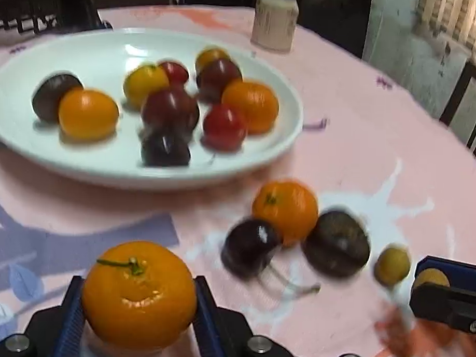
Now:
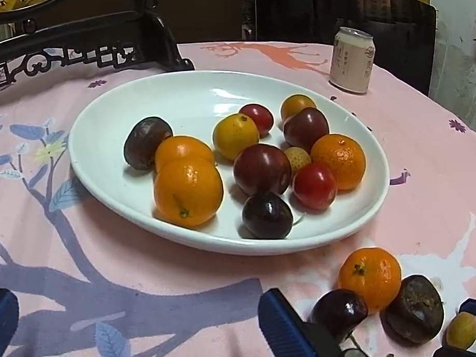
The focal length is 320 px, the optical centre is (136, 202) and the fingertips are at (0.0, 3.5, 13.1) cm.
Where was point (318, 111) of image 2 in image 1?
[231, 61]
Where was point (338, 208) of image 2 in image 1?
[251, 148]
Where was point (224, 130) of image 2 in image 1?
[134, 80]
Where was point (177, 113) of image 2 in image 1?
[90, 70]
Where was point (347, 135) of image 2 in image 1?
[260, 81]
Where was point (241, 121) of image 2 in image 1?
[151, 70]
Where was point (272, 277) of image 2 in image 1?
[182, 211]
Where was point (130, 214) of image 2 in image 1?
[38, 159]
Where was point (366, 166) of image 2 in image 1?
[279, 108]
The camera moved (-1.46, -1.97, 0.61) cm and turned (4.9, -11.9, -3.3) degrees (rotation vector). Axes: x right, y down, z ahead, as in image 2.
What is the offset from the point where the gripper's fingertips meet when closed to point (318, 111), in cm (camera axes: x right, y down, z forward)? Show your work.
Match in image 1: (231, 61)
Lens distortion: too large to triangulate
Estimated depth ≈ 22.6 cm
Right of the camera ≈ 15.0 cm
Down from the camera ≈ -7.5 cm
Offset = (right, down, depth) - fingertips = (15.0, -7.5, 22.6) - (0.0, 3.5, 13.1) = (15.0, -11.0, 9.5) cm
Would closing now pinch that exact spot? no
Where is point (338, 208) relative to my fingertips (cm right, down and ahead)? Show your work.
Match in image 1: (251, 148)
Lens distortion: too large to triangulate
Estimated depth ≈ 19.1 cm
Right of the camera ≈ 14.2 cm
Down from the camera ≈ 0.5 cm
Offset = (right, down, depth) - fingertips = (14.2, 0.5, 19.1) - (0.0, 3.5, 13.1) = (14.2, -3.0, 6.0) cm
Would closing now pinch that exact spot? no
